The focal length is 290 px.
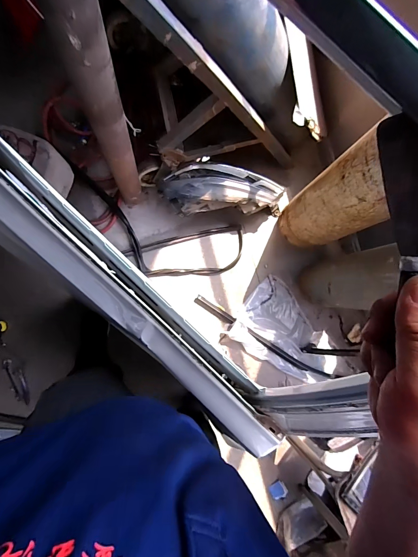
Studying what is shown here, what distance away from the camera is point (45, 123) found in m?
1.249

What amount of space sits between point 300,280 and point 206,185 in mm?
644

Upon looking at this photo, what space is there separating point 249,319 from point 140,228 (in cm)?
65.7

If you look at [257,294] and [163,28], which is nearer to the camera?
[163,28]

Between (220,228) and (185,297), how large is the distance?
1.220 ft

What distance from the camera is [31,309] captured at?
126.0 cm

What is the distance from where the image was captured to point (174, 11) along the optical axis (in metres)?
0.625

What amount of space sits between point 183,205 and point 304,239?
548 mm

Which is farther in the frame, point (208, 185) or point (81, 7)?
point (208, 185)

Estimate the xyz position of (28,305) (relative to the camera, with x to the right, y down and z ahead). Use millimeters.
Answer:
(-774, 116, 1256)

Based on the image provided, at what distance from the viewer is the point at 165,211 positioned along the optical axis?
138.6cm

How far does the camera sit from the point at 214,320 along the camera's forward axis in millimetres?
1369

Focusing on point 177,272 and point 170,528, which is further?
point 177,272

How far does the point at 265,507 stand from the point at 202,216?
54.15 inches

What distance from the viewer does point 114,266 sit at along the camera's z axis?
52.2 cm

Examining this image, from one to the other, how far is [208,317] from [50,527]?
123.0 centimetres

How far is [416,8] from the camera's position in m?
0.791

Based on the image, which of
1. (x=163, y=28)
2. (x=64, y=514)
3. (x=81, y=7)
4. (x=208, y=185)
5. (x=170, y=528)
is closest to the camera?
(x=64, y=514)

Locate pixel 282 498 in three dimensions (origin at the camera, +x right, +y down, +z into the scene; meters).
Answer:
(0.340, 1.015, 1.349)

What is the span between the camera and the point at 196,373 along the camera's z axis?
21.08 inches

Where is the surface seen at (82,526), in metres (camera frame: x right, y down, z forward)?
(-0.064, 0.125, 0.148)

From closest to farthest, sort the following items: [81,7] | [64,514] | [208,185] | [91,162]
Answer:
[64,514] < [81,7] < [208,185] < [91,162]

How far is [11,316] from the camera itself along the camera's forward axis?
1264 mm
